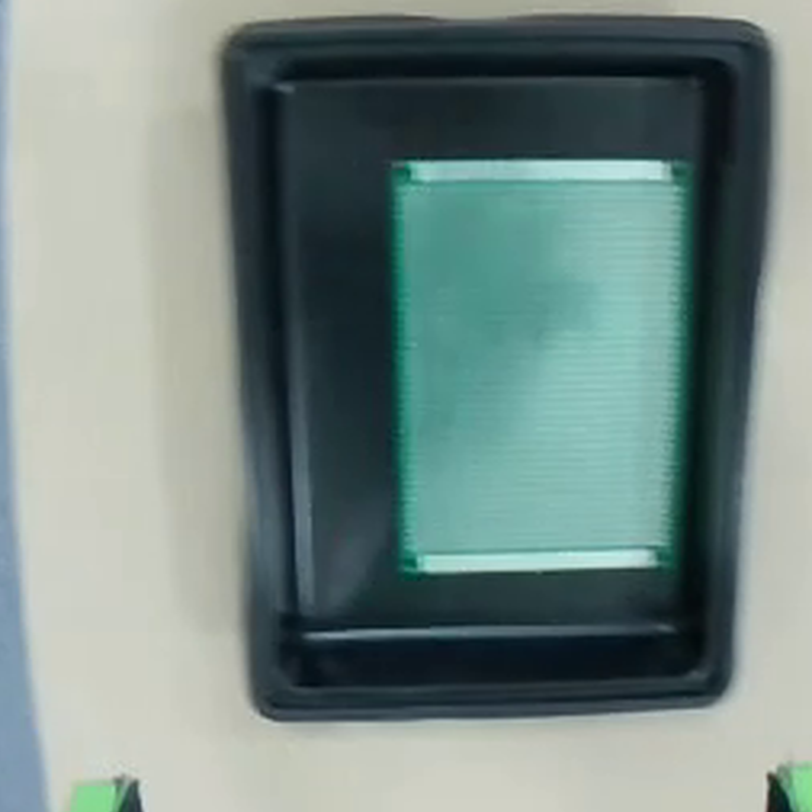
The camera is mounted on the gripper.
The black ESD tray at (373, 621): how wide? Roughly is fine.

0.13 m or so.

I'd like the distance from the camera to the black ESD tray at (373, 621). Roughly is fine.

0.35 m.

